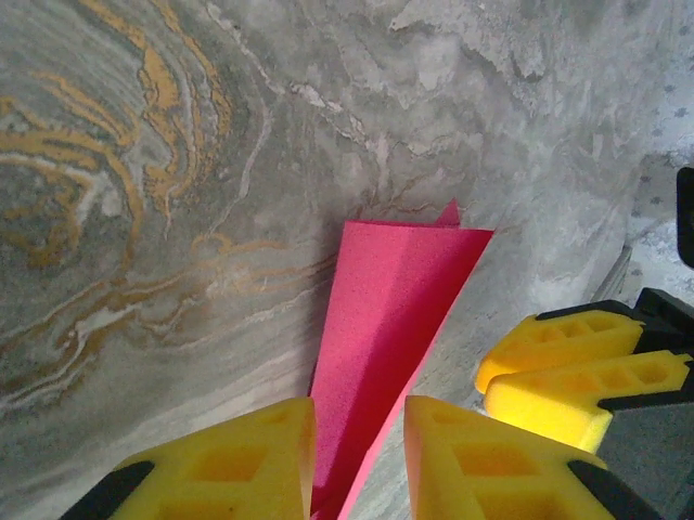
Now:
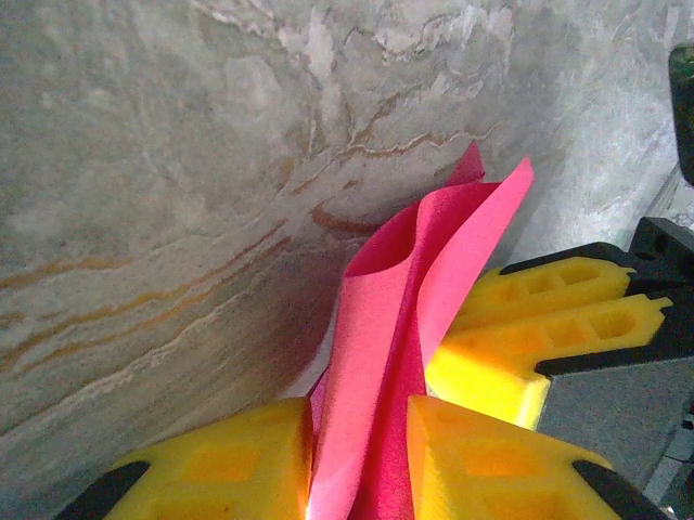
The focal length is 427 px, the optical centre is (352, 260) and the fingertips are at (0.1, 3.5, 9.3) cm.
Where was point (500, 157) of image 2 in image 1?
[474, 224]
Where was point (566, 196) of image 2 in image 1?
[524, 262]
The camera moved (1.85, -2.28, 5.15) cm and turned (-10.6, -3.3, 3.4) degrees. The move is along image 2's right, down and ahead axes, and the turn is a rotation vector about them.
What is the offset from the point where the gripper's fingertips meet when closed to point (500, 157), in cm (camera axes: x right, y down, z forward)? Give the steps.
In image 1: (474, 224)
Lens distortion: small
With the camera's turn undone = (474, 224) rotated by (10.6, 3.3, -3.4) degrees = (501, 132)
Parallax in y = 132 - 157 = -25 px
Pixels from centre = 132 - 260 = -128 px
Depth = (focal length * move down - pixels from centre * move ahead) / parallax = (427 * (-2.28) - (-128) * 5.15) / (-25) = (-973.56 - (-659.2)) / (-25) = -314.36 / (-25) = 12.6 cm
Right of the camera = (x - centre x) * depth / focal length = (500 - 352) * 12.6 / 427 = 4.4 cm
Down from the camera = (y - centre y) * depth / focal length = (157 - 260) * 12.6 / 427 = -3.0 cm
From the fingertips = (right, down, depth) - fingertips = (4.4, -3.0, 12.6) - (0.1, 3.5, 9.3) = (4.3, -6.5, 3.3) cm
Between the fingers? no
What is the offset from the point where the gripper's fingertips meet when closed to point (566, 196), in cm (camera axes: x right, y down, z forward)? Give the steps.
In image 1: (524, 262)
Lens distortion: small
With the camera's turn undone = (524, 262) rotated by (10.6, 3.3, -3.4) degrees = (554, 170)
Parallax in y = 170 - 196 = -26 px
Pixels from centre = 170 - 260 = -90 px
Depth = (focal length * move down - pixels from centre * move ahead) / parallax = (427 * (-2.28) - (-90) * 5.15) / (-26) = (-973.56 - (-463.5)) / (-26) = -510.06 / (-26) = 19.6 cm
Right of the camera = (x - centre x) * depth / focal length = (566 - 352) * 19.6 / 427 = 9.8 cm
Down from the camera = (y - centre y) * depth / focal length = (196 - 260) * 19.6 / 427 = -2.9 cm
From the fingertips = (right, down, depth) - fingertips = (9.8, -2.9, 19.6) - (0.1, 3.5, 9.3) = (9.7, -6.4, 10.3) cm
Between the fingers? no
